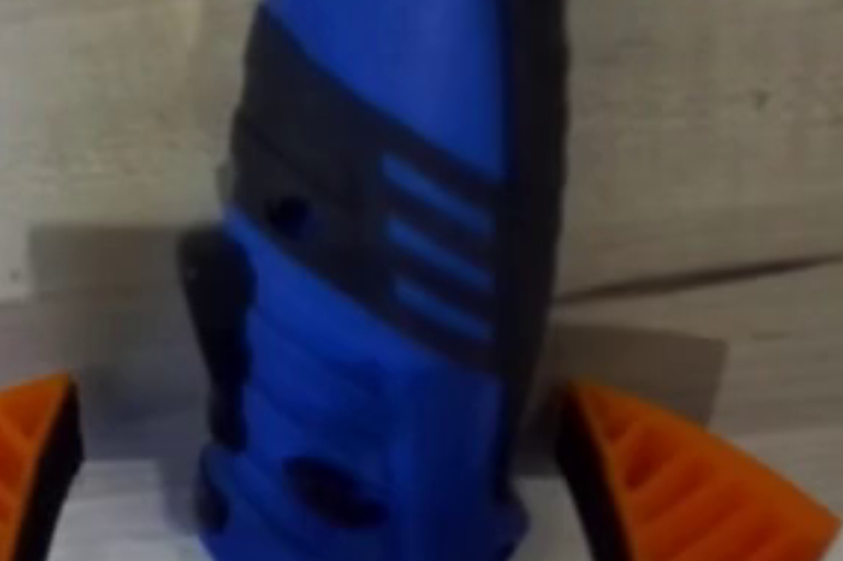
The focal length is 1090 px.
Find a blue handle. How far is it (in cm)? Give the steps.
Location: (372, 345)
Endpoints: (209, 368), (533, 377)
Apparent size = sqrt((533 - 209)^2 + (377 - 368)^2) = 324 px
True size ≈ 5.4 cm
Depth = focal length * true size / apparent size = 1090 * 5.4 / 324 = 18.2 cm
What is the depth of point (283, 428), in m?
0.181
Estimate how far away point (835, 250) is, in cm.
18.4
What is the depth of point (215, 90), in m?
0.173
